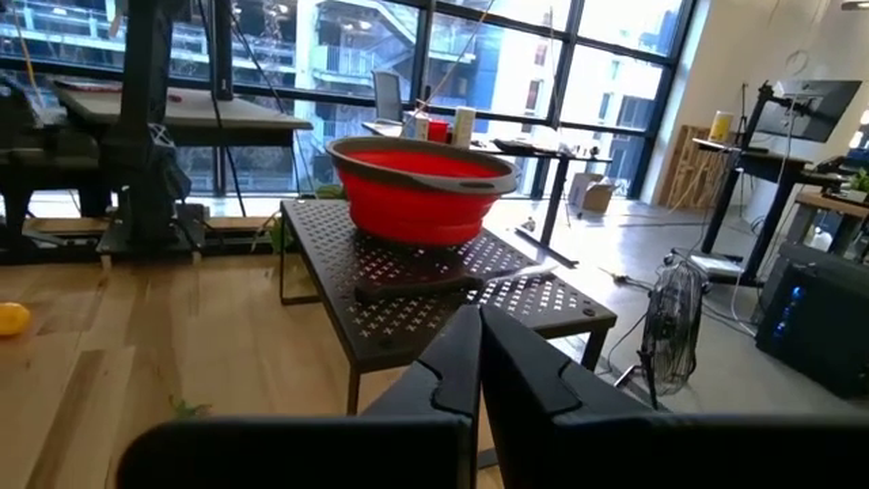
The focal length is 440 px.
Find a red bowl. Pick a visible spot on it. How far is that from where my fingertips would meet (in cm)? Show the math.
Where the fingertips would meet: pixel (486, 320), depth ≈ 10.9 cm
Red bowl: pixel (424, 188), depth ≈ 35.7 cm
Forward = object depth - fingertip depth = 35.7 - 10.9 = 24.8 cm
Right of the fingertips ≈ -2.6 cm
Down from the fingertips ≈ -6.4 cm
Distance = √(forward² + right² + down²) = √(24.8² + (-2.6)² + (-6.4)²) = 25.7 cm
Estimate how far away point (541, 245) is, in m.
3.351
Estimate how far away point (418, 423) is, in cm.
3.5
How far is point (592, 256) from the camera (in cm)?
333.0
